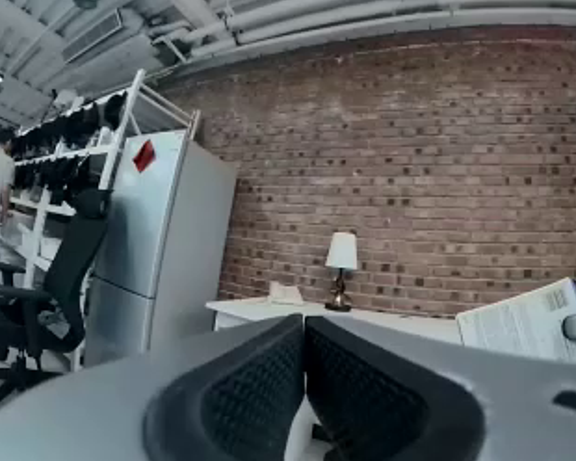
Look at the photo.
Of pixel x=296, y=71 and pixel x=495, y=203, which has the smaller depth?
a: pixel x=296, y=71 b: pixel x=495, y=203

b

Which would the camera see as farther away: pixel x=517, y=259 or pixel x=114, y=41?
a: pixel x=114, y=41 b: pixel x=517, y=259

a

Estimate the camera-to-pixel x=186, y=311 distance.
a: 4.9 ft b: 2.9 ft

a

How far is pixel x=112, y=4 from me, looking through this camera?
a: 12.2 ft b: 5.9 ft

b

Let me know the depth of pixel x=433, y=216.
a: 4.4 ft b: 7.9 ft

a

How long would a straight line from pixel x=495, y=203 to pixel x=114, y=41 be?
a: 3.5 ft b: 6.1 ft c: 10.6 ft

c

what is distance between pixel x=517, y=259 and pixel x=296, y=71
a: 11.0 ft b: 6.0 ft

b

